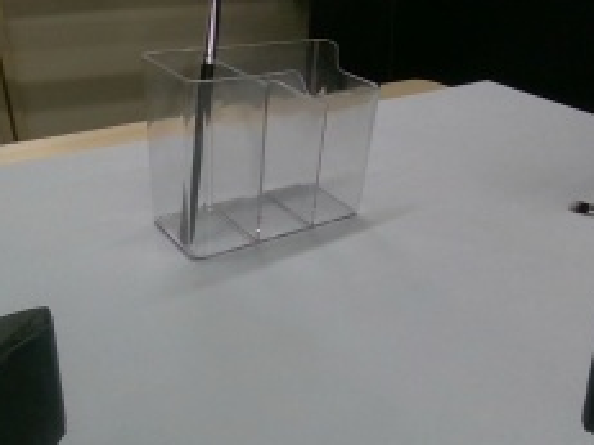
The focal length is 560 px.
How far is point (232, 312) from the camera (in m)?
0.283
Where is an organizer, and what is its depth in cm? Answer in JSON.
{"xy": [261, 129], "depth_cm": 29.3}
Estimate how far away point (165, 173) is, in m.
0.314
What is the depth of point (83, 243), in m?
0.327
